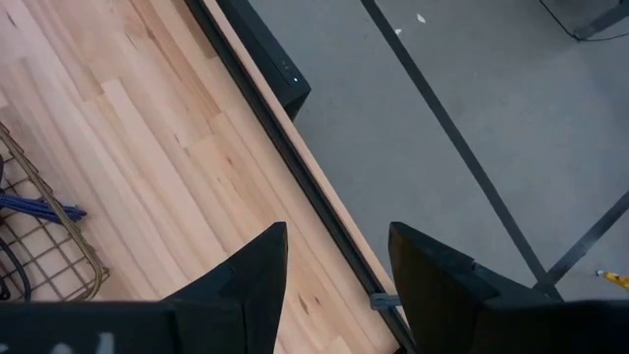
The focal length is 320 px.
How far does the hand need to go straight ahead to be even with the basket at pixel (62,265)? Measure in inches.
Roughly 8.3 in.
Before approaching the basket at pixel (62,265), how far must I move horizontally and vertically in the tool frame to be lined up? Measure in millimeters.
299 mm to the left, 168 mm down.
